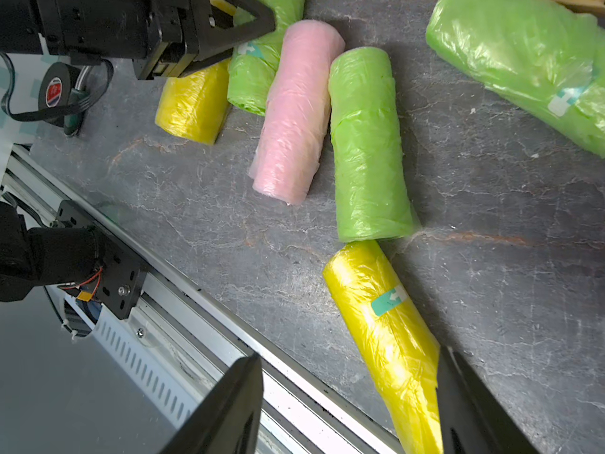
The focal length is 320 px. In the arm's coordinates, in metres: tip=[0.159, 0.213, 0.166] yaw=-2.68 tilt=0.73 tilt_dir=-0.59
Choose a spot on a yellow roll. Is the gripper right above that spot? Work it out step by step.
Yellow roll: at (394, 338)
Going straight down, the gripper lands at: (433, 304)
Offset right in the image ≈ -0.019 m
Offset up in the image ≈ -0.015 m
Image right, in the arm's axes = (cos(yaw), sin(yaw)) = (cos(-2.68), sin(-2.68)) = (-0.895, -0.445)
Image up, in the arm's axes = (-sin(yaw), cos(yaw)) = (0.445, -0.895)
Move = offset right · image right + offset up · image up = -0.019 · (-0.895, -0.445) + (-0.015) · (0.445, -0.895) = (0.010, 0.022) m
Target = tip + move = (0.159, 0.213) + (0.010, 0.022) = (0.169, 0.235) m
Distance to move = √(0.010² + 0.022²) = 0.024 m
Lined up (within 0.02 m)? 0.024 ≥ 0.02, so no
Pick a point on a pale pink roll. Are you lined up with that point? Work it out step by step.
Pale pink roll: at (297, 118)
Going straight down, the gripper lands at: (433, 304)
Offset right in the image ≈ -0.100 m
Offset up in the image ≈ 0.139 m
Image right, in the arm's axes = (cos(yaw), sin(yaw)) = (cos(-2.68), sin(-2.68)) = (-0.895, -0.445)
Image up, in the arm's axes = (-sin(yaw), cos(yaw)) = (0.445, -0.895)
Move = offset right · image right + offset up · image up = -0.100 · (-0.895, -0.445) + 0.139 · (0.445, -0.895) = (0.151, -0.080) m
Target = tip + move = (0.159, 0.213) + (0.151, -0.080) = (0.310, 0.133) m
Distance to move = √(0.151² + (-0.080)²) = 0.171 m
Lined up (within 0.02 m)? 0.171 ≥ 0.02, so no
